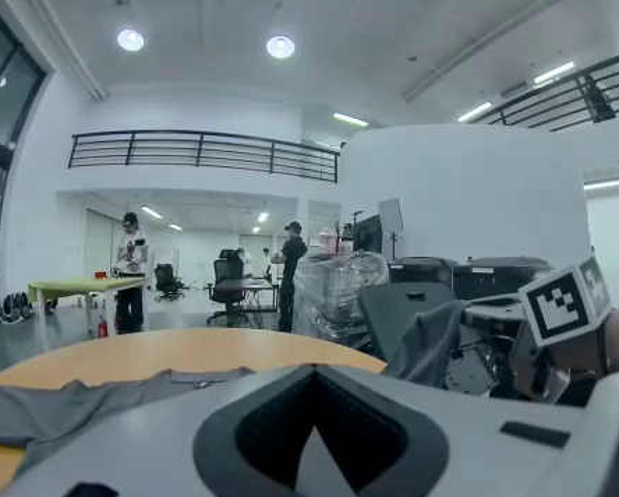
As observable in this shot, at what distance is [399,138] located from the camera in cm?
282.4

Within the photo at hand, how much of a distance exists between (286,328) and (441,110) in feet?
25.555

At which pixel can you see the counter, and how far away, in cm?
[180,351], 52.8 cm

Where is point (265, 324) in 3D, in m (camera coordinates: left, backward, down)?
(0.712, -3.241, 1.227)

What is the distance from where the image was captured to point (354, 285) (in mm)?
1234

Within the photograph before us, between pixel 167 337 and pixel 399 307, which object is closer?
pixel 167 337

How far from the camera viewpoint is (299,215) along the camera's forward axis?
434.1cm

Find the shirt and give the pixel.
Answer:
(67, 402)

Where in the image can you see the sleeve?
(434, 341)

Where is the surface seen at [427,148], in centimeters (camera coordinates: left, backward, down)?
(-147.6, -233.8, -127.3)

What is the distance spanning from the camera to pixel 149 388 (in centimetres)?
31.6

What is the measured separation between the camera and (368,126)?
5924 millimetres

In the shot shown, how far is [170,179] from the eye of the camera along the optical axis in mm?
3564

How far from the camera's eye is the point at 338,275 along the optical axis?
123.4 cm

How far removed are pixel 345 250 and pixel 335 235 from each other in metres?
0.131

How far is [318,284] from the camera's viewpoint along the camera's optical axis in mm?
1308

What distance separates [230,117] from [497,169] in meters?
4.875

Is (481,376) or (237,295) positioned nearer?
(481,376)

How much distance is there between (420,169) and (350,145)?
7.178ft

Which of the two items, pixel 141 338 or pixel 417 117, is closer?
pixel 141 338
